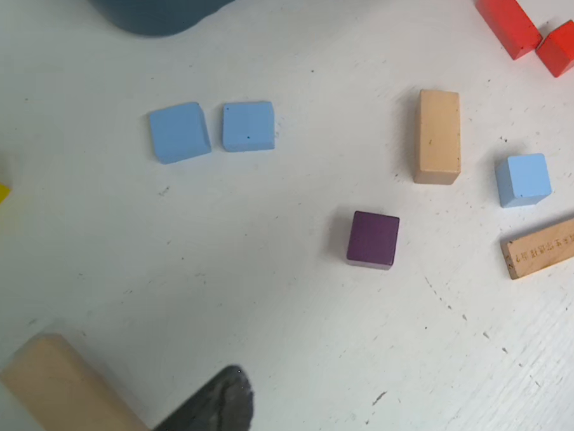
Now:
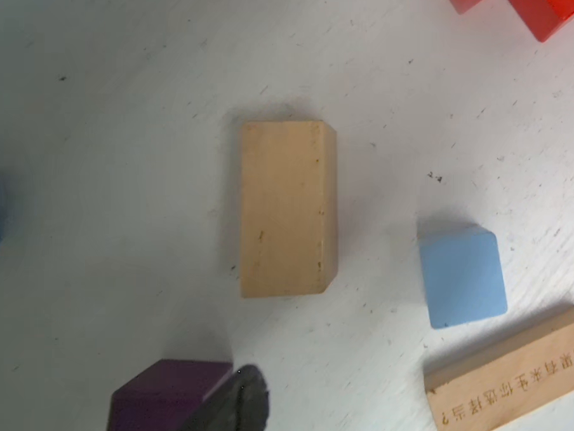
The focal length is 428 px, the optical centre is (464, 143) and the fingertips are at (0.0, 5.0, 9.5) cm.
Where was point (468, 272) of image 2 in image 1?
[532, 172]
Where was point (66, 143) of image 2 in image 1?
[312, 102]
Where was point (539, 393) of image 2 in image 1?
[567, 251]
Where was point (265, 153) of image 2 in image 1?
[431, 103]
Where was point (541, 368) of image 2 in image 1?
[568, 237]
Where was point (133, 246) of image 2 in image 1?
[344, 157]
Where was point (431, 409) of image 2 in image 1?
[507, 260]
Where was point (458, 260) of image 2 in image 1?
[525, 166]
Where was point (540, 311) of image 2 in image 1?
[564, 215]
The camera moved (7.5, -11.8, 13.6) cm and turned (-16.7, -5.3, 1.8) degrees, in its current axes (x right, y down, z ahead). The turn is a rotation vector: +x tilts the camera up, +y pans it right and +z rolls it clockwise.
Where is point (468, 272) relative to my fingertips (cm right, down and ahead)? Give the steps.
Same point in image 1: (532, 172)
Lens distortion: small
Without the rotation = (532, 172) rotated by (16.7, 5.3, -1.8) degrees = (575, 42)
Shift in y = 42 - 272 = -230 px
Pixels from centre = 42 - 143 = -101 px
Depth = (focal length · move down - pixels from centre · move ahead) / shift = (428 · (-11.8) - (-101) · 13.6) / (-230) = (-5050.4 - (-1373.6)) / (-230) = -3676.8 / (-230) = 16.0 cm
Right of the camera ≈ 0.2 cm
Down from the camera ≈ 4.5 cm
Offset = (right, down, depth) - fingertips = (0.2, 4.5, 16.0) - (0.0, 5.0, 9.5) = (0.2, -0.5, 6.5) cm
Between the fingers? no
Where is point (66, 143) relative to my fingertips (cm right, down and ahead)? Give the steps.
Same point in image 1: (312, 102)
Lens distortion: small
Without the rotation = (312, 102) rotated by (16.7, 5.3, -1.8) degrees = (343, -24)
Shift in x = 343 - 66 = 277 px
Pixels from centre = 343 - 464 = -121 px
Depth = (focal length · move right - pixels from centre · move ahead) / shift = (428 · 7.5 - (-121) · 13.6) / 277 = (3210 - (-1645.6)) / 277 = 4855.6 / 277 = 17.5 cm
Right of the camera = (x - centre x) · depth / focal length = (66 - 464) · 17.5 / 428 = -16.3 cm
Down from the camera = (y - centre y) · depth / focal length = (143 - 143) · 17.5 / 428 = 0.0 cm
Offset = (right, down, depth) - fingertips = (-16.3, 0.0, 17.5) - (0.0, 5.0, 9.5) = (-16.3, -5.0, 8.0) cm
Between the fingers? no
